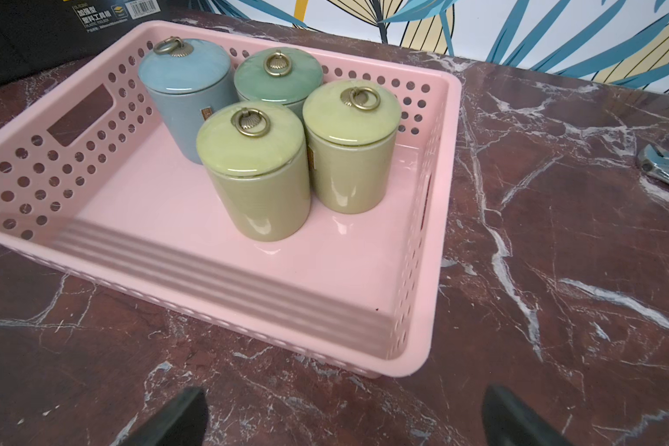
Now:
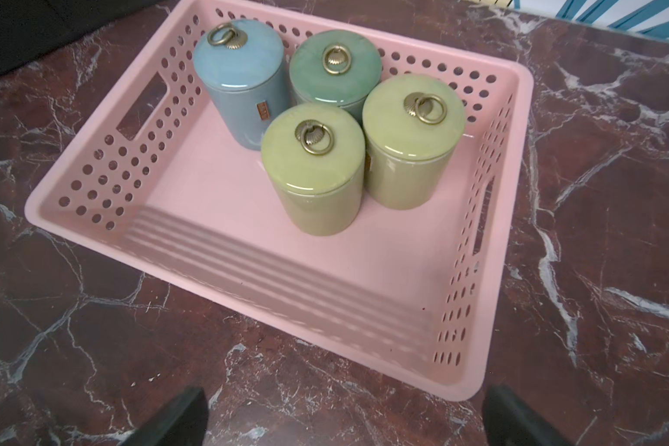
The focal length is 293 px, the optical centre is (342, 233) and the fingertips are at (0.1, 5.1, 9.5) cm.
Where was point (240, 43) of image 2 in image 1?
[185, 52]
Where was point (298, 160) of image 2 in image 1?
[234, 144]
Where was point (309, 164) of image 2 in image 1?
[245, 147]
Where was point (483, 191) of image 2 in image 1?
[427, 181]
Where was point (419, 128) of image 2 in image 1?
[356, 116]
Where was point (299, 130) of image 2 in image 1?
[235, 116]
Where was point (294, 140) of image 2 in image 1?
[230, 125]
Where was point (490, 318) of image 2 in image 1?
[433, 285]
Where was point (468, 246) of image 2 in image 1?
[415, 230]
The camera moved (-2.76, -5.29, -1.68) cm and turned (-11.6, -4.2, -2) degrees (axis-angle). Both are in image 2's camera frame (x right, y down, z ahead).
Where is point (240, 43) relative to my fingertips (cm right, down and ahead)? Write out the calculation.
Match in image 1: (185, 52)
Lens distortion: small
Without the rotation = (185, 52) rotated by (11.6, 4.2, 2) degrees = (197, -39)
Parallax in y = -39 - 43 = -82 px
Pixels from centre = -39 - 233 = -272 px
Depth = (focal length * move down - pixels from centre * move ahead) / parallax = (293 * (-5.29) - (-272) * (-1.68)) / (-82) = (-1549.97 - 456.96) / (-82) = -2006.93 / (-82) = 24.5 cm
Right of the camera: about -8.5 cm
Down from the camera: about -14.9 cm
Offset = (right, down, depth) - fingertips = (-8.5, -14.9, 24.5) - (0.1, 5.1, 9.5) = (-8.6, -20.0, 15.0) cm
Between the fingers? no
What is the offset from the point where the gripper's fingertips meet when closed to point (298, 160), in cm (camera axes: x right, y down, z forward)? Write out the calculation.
Match in image 1: (234, 144)
Lens distortion: small
Without the rotation = (234, 144) rotated by (11.6, 4.2, 2) degrees = (254, 73)
Parallax in y = 73 - 160 = -87 px
Pixels from centre = 73 - 233 = -160 px
Depth = (focal length * move down - pixels from centre * move ahead) / parallax = (293 * (-5.29) - (-160) * (-1.68)) / (-87) = (-1549.97 - 268.8) / (-87) = -1818.77 / (-87) = 20.9 cm
Right of the camera: about -3.1 cm
Down from the camera: about -4.9 cm
Offset = (right, down, depth) - fingertips = (-3.1, -4.9, 20.9) - (0.1, 5.1, 9.5) = (-3.2, -10.0, 11.4) cm
Between the fingers? no
